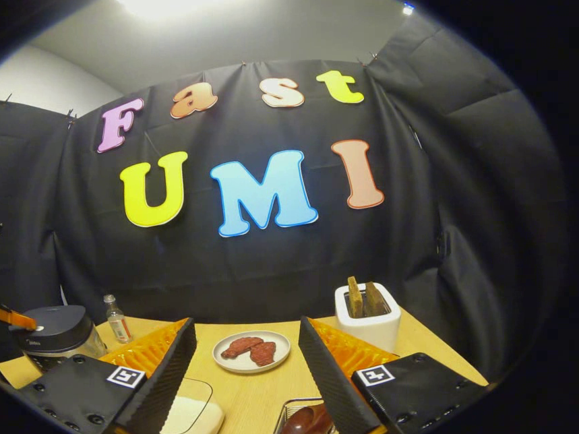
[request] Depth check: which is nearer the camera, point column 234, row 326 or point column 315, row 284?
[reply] point column 234, row 326
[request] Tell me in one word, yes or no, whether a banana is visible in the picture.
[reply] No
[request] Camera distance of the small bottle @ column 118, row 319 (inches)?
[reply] 17.5
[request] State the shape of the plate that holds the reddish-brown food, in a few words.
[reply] Round
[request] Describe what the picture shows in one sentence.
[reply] A two-fingered gripper faces a wooden table holding a plate of reddish-brown food, a toaster with bread and a small bottle, with colorful letters on a black curtain behind.
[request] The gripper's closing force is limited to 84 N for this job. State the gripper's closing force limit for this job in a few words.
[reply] 84 N
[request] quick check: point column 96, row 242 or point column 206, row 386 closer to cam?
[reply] point column 206, row 386
